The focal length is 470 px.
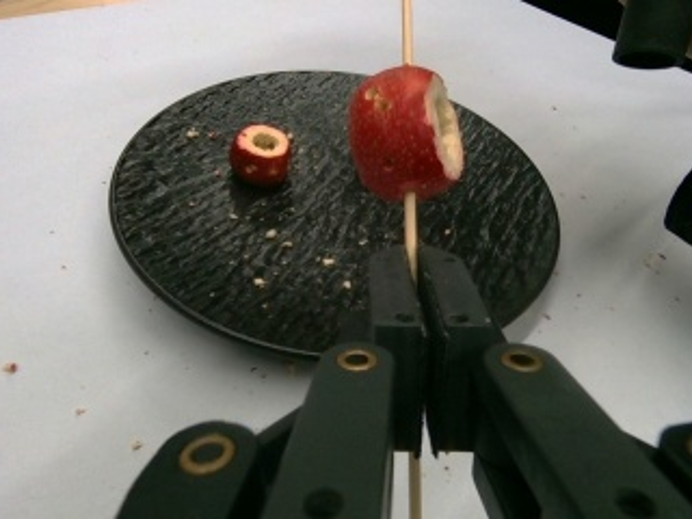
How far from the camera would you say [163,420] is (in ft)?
0.529

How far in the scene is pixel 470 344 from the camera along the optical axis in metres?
0.076

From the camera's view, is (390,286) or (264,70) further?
(264,70)

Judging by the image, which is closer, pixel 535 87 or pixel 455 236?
pixel 455 236

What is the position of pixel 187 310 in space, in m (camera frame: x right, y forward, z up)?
(-0.055, 0.165, -0.018)

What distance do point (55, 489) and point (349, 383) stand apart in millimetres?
129

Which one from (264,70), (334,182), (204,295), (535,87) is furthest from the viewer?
(535,87)

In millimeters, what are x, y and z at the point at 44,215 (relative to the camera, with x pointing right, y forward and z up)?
(-140, 221, 21)

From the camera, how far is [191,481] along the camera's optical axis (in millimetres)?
54

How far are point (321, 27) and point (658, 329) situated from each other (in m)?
0.344

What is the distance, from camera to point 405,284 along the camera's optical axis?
0.091 meters

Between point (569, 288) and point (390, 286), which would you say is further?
point (569, 288)

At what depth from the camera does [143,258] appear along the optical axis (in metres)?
0.180

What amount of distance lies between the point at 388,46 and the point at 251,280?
0.935 feet

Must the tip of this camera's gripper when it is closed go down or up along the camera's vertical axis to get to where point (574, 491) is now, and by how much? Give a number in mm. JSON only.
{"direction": "down", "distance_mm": 16}

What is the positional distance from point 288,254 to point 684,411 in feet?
0.570

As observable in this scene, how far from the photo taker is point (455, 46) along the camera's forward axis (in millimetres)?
407

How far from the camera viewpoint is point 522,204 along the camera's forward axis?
232 mm

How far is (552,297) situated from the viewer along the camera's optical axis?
0.217m

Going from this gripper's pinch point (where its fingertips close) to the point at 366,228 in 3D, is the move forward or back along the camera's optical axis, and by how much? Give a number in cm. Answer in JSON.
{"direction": "forward", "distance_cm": 11.0}

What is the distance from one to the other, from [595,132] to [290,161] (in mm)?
225

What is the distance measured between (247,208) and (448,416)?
165 millimetres

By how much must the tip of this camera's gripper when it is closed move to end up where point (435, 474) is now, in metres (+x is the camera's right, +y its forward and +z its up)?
(0.016, 0.043, -0.065)

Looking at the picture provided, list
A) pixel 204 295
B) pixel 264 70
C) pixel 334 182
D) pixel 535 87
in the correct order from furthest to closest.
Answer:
pixel 535 87 > pixel 264 70 > pixel 334 182 > pixel 204 295

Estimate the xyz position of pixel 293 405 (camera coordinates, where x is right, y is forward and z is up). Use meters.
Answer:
(-0.019, 0.169, -0.052)

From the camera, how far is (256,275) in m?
0.191

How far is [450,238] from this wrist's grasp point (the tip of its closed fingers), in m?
0.115
